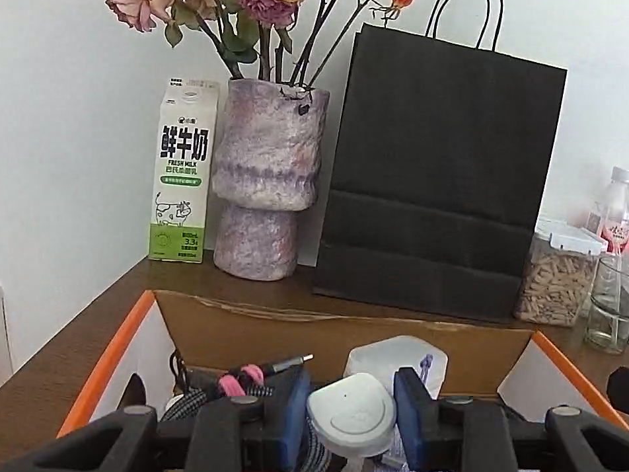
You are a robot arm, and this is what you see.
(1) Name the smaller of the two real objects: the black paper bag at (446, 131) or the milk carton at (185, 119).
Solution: The milk carton
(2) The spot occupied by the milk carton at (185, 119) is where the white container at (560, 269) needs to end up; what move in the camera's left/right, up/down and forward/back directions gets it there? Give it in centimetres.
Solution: 47.8cm to the left / 18.5cm up / 3.7cm back
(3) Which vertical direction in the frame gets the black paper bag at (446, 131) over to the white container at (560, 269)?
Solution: Down
